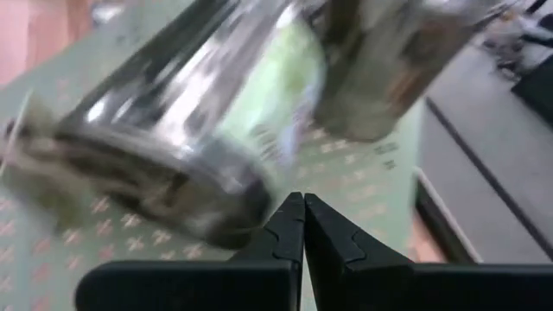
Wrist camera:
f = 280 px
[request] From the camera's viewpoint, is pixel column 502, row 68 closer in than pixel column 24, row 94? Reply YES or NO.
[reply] NO
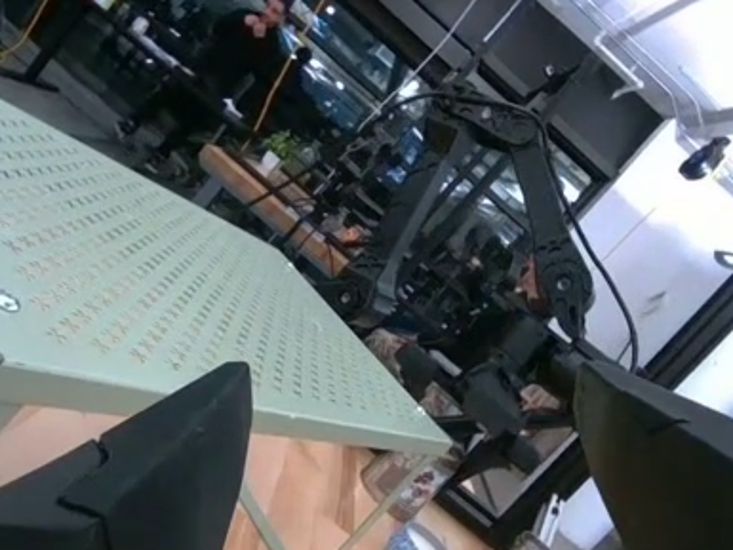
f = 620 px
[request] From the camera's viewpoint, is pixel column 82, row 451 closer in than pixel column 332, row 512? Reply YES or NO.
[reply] YES
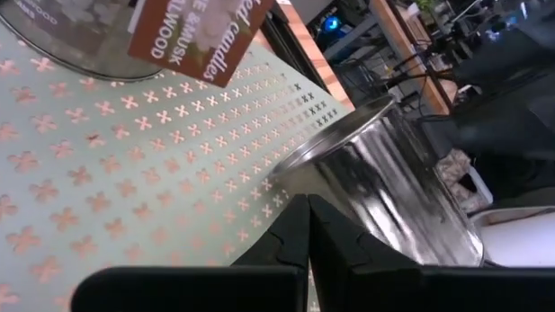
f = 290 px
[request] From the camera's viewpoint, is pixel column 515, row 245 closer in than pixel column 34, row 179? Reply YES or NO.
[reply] NO
